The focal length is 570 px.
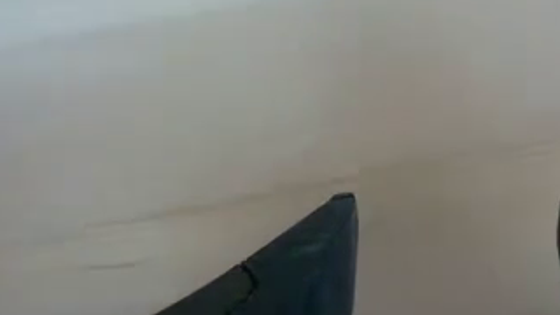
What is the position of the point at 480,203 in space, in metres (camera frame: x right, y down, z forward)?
(0.050, 0.012, 0.135)

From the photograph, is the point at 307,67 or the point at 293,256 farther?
the point at 307,67

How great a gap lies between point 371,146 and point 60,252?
0.08 meters

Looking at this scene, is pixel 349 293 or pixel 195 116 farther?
pixel 195 116

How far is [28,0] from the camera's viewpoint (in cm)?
14.1

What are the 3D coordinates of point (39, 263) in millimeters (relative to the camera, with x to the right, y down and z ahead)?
(-56, 25, 150)

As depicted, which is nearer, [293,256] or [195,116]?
[293,256]

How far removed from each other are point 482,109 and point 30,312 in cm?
12.0

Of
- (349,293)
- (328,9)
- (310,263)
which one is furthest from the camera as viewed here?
(328,9)

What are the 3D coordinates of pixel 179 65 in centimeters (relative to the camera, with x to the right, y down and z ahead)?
(-2.3, -2.2, 13.9)

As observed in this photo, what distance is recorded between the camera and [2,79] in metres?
0.14

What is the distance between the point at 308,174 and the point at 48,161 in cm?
6.1

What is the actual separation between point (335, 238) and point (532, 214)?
7.5 centimetres

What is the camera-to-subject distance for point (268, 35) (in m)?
0.14

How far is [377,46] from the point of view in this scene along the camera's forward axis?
5.23 inches

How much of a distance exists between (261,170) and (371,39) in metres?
0.04

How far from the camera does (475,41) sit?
13.0cm

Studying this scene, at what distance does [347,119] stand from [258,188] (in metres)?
0.03

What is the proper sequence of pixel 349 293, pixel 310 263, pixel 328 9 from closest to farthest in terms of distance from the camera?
1. pixel 310 263
2. pixel 349 293
3. pixel 328 9

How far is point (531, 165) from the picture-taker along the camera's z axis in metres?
0.13

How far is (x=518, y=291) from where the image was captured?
0.14 meters

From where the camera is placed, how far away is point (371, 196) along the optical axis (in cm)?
13.8

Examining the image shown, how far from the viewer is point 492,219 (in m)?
0.14
